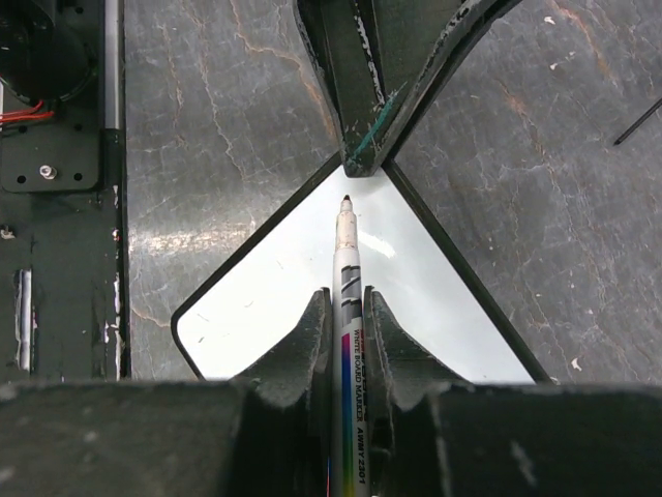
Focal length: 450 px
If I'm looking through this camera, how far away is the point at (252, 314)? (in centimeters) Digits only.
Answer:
27.4
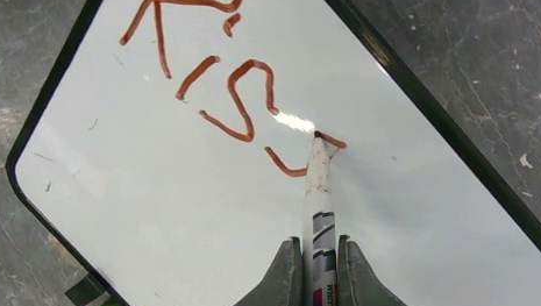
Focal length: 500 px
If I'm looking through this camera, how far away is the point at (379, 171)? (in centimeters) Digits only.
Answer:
17.7
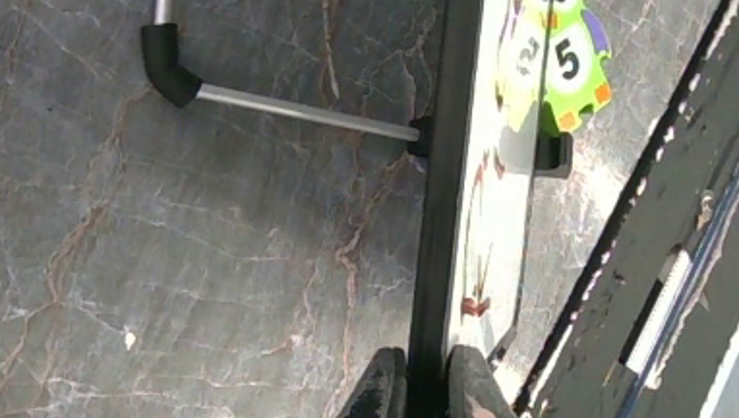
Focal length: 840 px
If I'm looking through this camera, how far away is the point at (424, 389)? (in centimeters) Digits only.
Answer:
11.8
